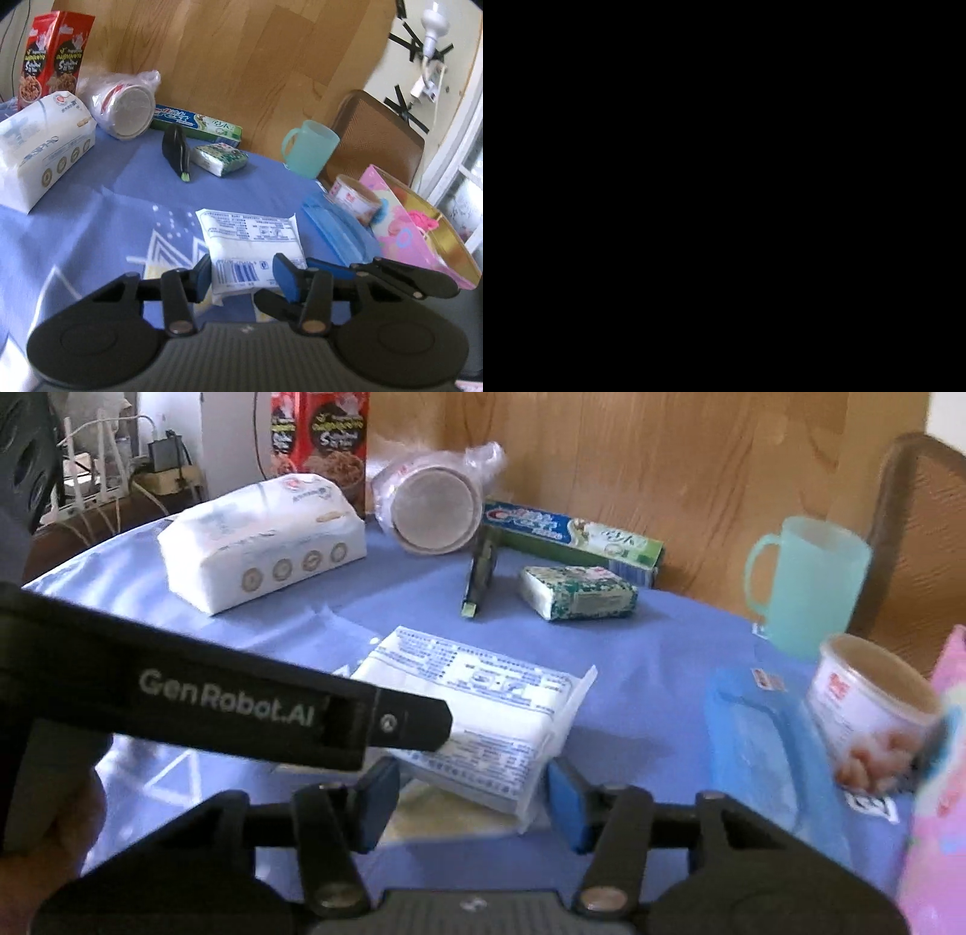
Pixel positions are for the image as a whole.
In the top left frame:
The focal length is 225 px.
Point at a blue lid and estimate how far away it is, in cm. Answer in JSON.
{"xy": [335, 238], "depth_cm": 25.1}
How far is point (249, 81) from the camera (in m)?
0.403
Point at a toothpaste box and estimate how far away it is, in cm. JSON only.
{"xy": [196, 123], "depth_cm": 37.7}
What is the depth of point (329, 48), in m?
0.363
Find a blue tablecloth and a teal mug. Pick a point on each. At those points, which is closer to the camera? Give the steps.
Blue tablecloth: at (90, 211), depth ≈ 16.0 cm
Teal mug: at (311, 147), depth ≈ 39.5 cm
Depths: 16.0 < 39.5
Answer: blue tablecloth
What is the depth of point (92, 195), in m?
0.175
